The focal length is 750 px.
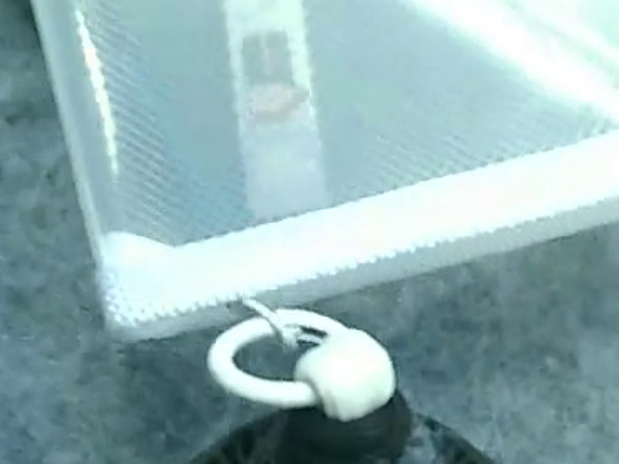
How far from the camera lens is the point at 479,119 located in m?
0.168

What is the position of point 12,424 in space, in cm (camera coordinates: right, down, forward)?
(-6.4, 4.2, 16.9)

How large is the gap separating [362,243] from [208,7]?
6.9cm

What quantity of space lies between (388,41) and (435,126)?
0.022 meters

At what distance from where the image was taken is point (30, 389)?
0.557 ft

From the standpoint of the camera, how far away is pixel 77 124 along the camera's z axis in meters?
0.174

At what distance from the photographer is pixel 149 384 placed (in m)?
0.168

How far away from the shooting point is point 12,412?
0.170 meters

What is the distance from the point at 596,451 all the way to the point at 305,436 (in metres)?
0.084

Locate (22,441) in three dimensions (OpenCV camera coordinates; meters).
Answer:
(-0.062, 0.046, 0.169)

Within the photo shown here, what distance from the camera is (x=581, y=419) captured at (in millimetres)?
161

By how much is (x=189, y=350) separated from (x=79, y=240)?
0.034 m

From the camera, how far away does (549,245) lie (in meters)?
0.164

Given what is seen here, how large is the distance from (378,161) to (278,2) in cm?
4.1

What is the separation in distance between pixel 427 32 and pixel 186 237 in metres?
0.070

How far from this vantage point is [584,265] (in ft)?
0.536

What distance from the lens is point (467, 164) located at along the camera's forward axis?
16.7cm

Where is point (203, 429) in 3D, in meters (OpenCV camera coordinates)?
(-0.023, 0.044, 0.166)
